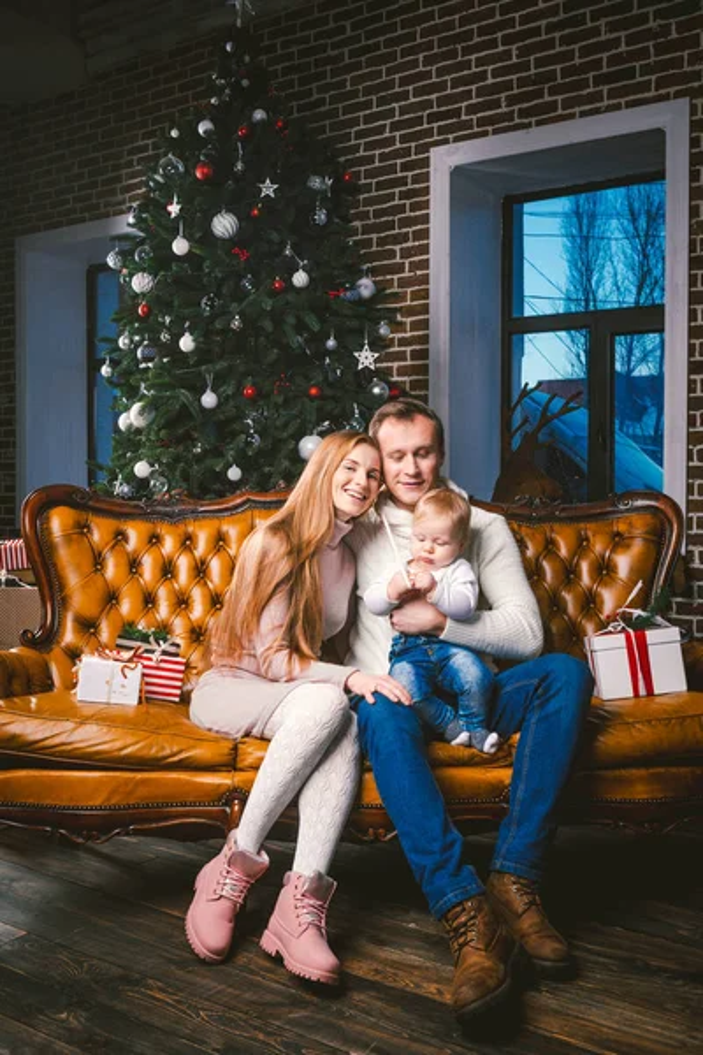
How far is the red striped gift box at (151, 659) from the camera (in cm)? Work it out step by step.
Edges: (152, 629), (152, 700)
Physical span ≈ 19.5 cm
Span in pixels = 700 - 629 = 71 px
Focal length ≈ 1090 px
Distance = focal length * physical span / span in pixels = 1090 * 19.5 / 71 = 299.4 cm
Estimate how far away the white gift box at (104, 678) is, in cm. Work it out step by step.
Edges: (76, 681), (142, 681)
Physical span ≈ 17.3 cm
Span in pixels = 142 - 76 = 66 px
Distance = focal length * physical span / span in pixels = 1090 * 17.3 / 66 = 285.7 cm
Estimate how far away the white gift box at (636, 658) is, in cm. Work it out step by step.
Edges: (589, 667), (683, 657)
Physical span ≈ 25.2 cm
Span in pixels = sqrt((683 - 589)^2 + (667 - 657)^2) = 95 px
Distance = focal length * physical span / span in pixels = 1090 * 25.2 / 95 = 289.1 cm
